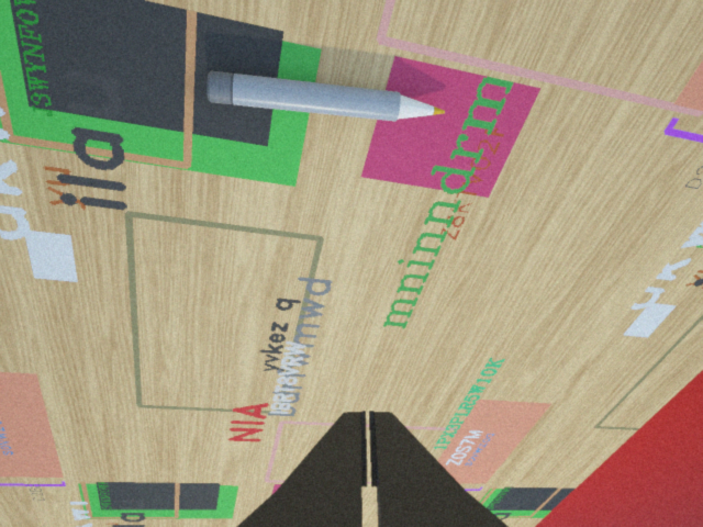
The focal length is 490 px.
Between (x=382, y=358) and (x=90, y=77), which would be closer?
(x=90, y=77)

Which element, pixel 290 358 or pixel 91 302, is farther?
pixel 290 358

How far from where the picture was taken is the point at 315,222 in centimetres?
25.4

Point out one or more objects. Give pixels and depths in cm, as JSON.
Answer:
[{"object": "marker", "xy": [313, 97], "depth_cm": 20.0}]

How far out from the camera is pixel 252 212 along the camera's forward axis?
0.25 meters

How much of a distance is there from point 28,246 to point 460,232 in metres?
0.22

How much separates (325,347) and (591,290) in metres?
0.17

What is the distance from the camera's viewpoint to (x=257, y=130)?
0.22m

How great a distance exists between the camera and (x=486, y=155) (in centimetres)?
23.9

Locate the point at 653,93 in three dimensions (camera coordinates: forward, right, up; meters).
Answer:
(0.227, 0.140, 0.079)

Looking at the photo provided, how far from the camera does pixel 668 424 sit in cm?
209.6

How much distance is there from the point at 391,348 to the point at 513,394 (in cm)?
11.9

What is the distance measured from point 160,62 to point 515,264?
212 mm

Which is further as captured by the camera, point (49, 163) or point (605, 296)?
point (605, 296)

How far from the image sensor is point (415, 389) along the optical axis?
35.9 centimetres

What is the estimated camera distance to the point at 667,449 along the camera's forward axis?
2.25m

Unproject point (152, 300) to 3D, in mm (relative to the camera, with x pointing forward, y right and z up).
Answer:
(277, -113, -21)

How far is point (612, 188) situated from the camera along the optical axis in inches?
10.21
